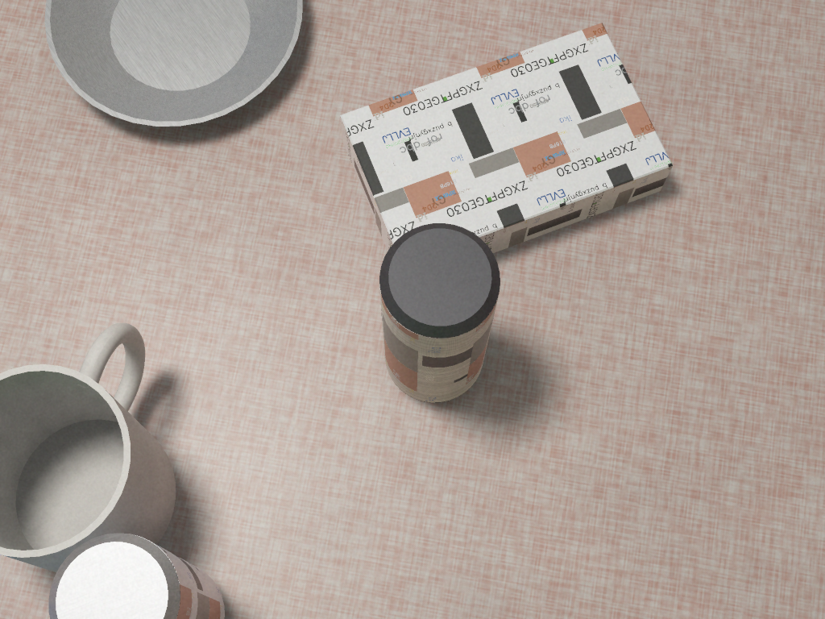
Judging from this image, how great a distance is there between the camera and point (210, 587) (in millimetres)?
583

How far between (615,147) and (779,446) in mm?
181

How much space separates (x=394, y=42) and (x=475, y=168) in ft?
0.369

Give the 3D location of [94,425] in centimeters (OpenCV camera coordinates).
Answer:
(-16.8, 6.1, 64.0)

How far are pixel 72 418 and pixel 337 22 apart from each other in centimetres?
27.6

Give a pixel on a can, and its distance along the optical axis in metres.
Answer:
(437, 309), 0.523 metres

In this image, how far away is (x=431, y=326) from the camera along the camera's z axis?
52.1cm

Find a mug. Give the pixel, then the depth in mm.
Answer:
(78, 457), 635 mm

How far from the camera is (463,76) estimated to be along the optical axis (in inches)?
26.17

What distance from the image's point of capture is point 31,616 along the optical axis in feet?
2.017

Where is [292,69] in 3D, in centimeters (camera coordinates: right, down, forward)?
(-7.0, -14.0, 70.6)

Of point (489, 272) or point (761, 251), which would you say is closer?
point (489, 272)

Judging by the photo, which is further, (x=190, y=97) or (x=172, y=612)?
(x=190, y=97)

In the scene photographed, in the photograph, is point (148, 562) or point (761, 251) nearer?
point (148, 562)

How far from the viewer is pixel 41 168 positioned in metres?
0.687

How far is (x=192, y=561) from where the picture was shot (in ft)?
2.044

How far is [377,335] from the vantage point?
65.9 cm

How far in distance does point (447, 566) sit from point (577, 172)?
0.218 meters

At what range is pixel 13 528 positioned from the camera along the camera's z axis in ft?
1.999
